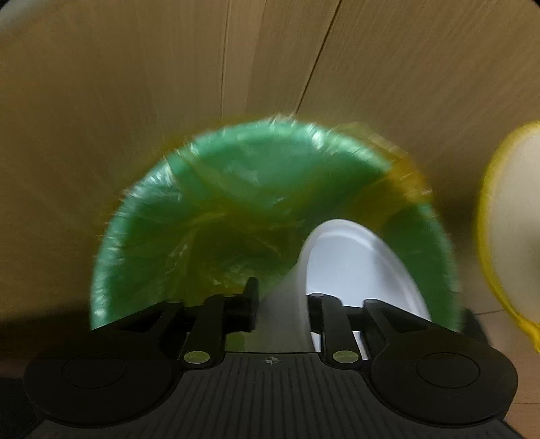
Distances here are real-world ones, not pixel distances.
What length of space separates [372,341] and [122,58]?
0.172 meters

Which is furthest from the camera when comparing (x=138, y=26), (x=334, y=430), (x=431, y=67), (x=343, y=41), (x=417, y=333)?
(x=343, y=41)

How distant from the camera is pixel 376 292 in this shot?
18.0 cm

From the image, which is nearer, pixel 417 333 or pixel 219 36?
pixel 417 333

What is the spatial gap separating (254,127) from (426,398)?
17.6cm

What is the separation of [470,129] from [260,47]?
19.6 cm

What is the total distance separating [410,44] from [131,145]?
0.698 ft

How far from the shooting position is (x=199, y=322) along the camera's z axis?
0.256ft

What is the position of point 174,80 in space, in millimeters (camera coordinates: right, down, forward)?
(-66, -98, 145)

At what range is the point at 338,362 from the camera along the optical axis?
0.057 m

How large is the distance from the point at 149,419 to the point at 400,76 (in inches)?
9.10

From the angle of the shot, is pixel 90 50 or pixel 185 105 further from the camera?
pixel 185 105

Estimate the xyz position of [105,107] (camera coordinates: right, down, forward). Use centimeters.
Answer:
(-9.2, -6.4, 10.7)

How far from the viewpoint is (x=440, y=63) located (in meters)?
0.123

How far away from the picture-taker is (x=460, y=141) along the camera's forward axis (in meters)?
0.161

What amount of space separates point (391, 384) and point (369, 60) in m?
0.205

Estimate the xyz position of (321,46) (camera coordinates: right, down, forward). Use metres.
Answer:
(0.042, -0.145, 0.167)

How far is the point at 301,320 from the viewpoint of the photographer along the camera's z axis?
94 mm

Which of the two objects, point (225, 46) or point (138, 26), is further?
point (225, 46)

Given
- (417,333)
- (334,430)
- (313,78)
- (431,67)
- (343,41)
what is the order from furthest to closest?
(313,78) → (343,41) → (431,67) → (417,333) → (334,430)

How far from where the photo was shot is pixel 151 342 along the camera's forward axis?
62mm

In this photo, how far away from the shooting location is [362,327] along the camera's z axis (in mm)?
88

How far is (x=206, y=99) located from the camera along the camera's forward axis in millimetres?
189
